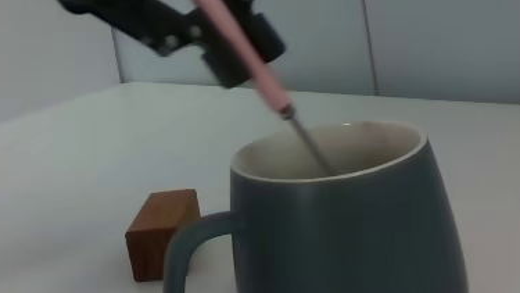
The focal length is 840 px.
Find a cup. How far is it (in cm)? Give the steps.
Pixel: (350, 271)
Endpoints: (164, 283), (459, 246)
Size in pixels = sqrt((459 - 164)**2 + (283 - 246)**2) = 297 px
Real size ~ 12.0 cm
Distance = focal length * real size / size in pixels = 840 * 12.0 / 297 = 33.9 cm
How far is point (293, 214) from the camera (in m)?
0.323
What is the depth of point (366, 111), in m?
0.750
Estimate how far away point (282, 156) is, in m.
0.380
